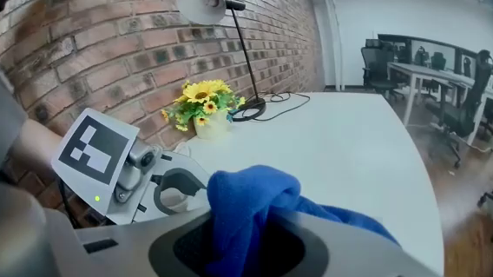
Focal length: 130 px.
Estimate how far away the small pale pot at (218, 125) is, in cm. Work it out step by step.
True size ≈ 10.6 cm
Edges: (196, 130), (229, 120)
Size in the image = √((229 - 196)² + (130 - 120)²) = 34 px
Depth = focal length · true size / size in the image = 130 · 10.6 / 34 = 40.5 cm
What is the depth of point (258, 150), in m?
0.290
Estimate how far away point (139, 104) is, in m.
0.309
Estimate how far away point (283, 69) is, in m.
0.966
